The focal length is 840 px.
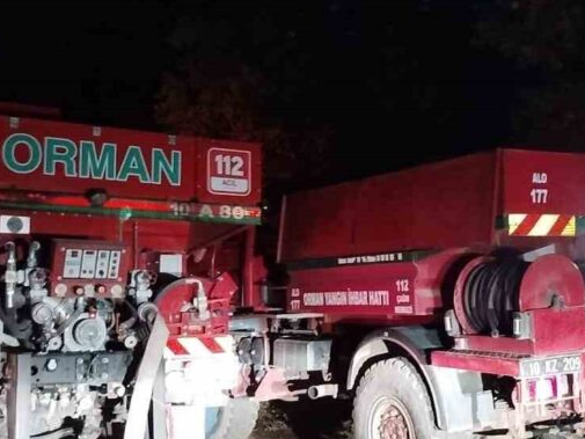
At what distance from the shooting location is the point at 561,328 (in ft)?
16.6

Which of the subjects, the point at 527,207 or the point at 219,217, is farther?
the point at 219,217

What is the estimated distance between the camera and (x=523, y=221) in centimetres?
539

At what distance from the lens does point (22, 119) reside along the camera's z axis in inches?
242

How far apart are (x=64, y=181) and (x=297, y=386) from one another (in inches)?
106

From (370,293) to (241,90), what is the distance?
22.1ft

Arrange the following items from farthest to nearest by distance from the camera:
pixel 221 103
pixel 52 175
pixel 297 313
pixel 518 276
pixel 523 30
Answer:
pixel 221 103, pixel 523 30, pixel 297 313, pixel 52 175, pixel 518 276

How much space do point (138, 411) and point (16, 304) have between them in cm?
133

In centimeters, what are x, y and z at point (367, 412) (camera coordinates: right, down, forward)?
(56, 144, 621)

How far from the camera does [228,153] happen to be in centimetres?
698

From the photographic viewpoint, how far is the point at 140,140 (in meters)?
6.54

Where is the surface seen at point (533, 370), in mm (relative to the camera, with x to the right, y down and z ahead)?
(1457, 913, 4964)

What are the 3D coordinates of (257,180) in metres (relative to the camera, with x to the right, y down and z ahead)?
(-0.28, -0.33, 7.11)

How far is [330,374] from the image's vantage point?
283 inches

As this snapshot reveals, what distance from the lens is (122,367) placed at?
6.20 m

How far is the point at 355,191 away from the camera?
678cm

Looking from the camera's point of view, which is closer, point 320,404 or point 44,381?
point 44,381

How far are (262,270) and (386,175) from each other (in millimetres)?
2158

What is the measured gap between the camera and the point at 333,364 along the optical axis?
7.19m

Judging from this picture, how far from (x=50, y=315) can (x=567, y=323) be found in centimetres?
347

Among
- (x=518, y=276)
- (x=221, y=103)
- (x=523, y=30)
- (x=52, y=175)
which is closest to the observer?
(x=518, y=276)

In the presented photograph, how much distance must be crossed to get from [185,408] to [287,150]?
22.4 feet
